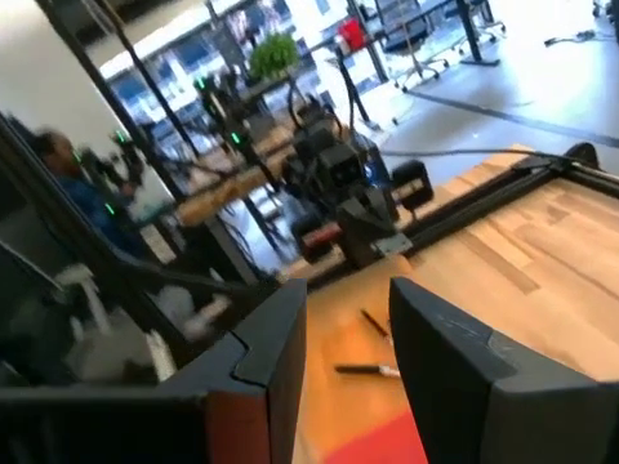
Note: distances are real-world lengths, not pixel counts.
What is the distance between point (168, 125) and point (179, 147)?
300 mm

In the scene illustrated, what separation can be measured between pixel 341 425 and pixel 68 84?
3.52 meters

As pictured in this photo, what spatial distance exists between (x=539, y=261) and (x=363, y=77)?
4.31 metres

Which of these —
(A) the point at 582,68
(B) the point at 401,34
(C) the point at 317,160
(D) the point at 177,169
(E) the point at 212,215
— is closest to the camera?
(C) the point at 317,160

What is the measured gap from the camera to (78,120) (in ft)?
10.70

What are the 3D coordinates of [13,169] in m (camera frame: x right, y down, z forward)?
(-0.400, -0.085, 0.567)

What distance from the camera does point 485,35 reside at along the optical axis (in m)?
4.62

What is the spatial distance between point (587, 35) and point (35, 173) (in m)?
4.55

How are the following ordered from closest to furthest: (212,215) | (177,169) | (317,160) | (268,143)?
(317,160)
(212,215)
(268,143)
(177,169)

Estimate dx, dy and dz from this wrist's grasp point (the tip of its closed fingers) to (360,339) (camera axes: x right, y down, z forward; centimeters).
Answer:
(6.3, 14.0, 50.6)

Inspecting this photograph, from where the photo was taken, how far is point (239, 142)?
204.2cm

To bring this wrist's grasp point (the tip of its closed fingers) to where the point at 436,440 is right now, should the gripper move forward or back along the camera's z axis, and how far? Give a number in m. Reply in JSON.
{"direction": "back", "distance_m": 0.031}

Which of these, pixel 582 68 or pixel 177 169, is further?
pixel 582 68

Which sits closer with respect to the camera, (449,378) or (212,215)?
(449,378)

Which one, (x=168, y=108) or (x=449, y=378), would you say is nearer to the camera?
(x=449, y=378)

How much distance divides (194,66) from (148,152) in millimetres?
2370

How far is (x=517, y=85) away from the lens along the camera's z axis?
3508mm

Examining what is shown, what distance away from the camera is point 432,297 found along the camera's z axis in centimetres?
9.2

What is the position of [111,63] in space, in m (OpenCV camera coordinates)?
(-1.826, -1.555, 3.864)

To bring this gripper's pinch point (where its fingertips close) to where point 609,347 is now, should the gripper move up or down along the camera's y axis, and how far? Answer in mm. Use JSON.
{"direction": "down", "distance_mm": 102}

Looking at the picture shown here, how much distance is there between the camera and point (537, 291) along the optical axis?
1.755ft

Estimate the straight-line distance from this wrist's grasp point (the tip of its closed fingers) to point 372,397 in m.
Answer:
0.46

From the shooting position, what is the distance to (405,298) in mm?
93

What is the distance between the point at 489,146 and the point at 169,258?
2.21 meters

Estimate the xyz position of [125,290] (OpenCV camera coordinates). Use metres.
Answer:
(-0.290, 0.093, 0.665)

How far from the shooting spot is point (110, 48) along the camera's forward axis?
12.592 ft

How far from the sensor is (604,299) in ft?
1.57
